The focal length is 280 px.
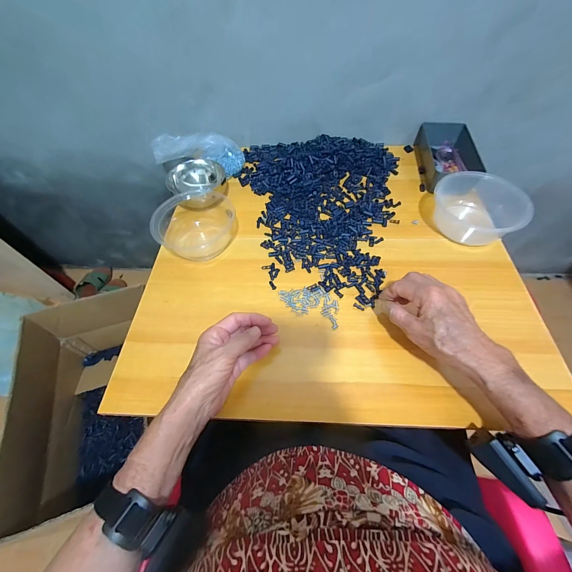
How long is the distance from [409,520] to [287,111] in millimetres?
714

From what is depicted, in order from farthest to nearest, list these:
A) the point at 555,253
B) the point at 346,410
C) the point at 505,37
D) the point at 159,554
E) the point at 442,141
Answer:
the point at 555,253, the point at 442,141, the point at 505,37, the point at 346,410, the point at 159,554

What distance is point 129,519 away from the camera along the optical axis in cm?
24.8

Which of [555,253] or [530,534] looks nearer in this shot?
[530,534]

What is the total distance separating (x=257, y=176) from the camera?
0.596 metres

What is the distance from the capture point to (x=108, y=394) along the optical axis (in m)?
0.364

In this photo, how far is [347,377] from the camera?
1.185ft

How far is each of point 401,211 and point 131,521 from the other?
0.568 metres

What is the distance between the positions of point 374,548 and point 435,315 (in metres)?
0.215

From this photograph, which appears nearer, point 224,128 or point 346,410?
point 346,410

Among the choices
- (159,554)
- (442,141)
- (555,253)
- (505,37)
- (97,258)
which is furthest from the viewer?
(97,258)

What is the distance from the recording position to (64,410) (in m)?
0.736

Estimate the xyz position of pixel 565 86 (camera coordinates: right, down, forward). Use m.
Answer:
(0.535, -0.381, 0.535)

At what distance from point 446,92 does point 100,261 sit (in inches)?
45.71

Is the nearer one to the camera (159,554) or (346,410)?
(159,554)

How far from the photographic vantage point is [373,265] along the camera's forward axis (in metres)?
0.459

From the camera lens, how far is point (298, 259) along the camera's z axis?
1.548ft

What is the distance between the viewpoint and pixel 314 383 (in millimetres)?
362

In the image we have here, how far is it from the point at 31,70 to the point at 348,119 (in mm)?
714

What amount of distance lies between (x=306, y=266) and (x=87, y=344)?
0.789 m

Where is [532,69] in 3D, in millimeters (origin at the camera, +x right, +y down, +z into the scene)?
(453, -397, 513)

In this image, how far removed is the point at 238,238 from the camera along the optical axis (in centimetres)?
50.6

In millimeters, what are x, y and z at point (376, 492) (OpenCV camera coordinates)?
(83, 189, 257)
